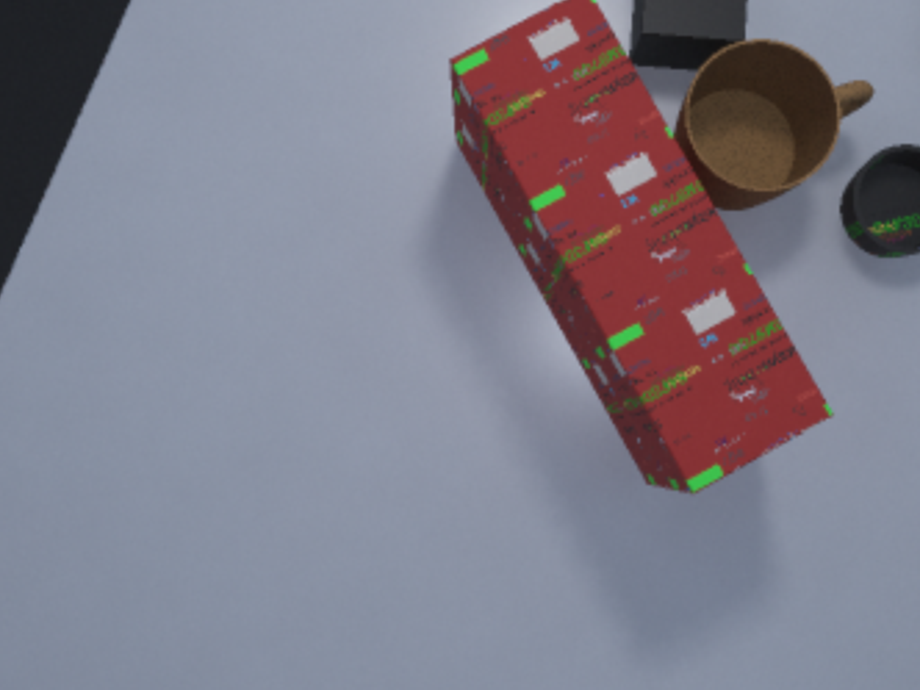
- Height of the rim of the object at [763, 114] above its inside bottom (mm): 62
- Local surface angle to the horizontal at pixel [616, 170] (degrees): 0
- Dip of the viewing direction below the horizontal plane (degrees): 85
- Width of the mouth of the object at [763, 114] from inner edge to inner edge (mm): 73
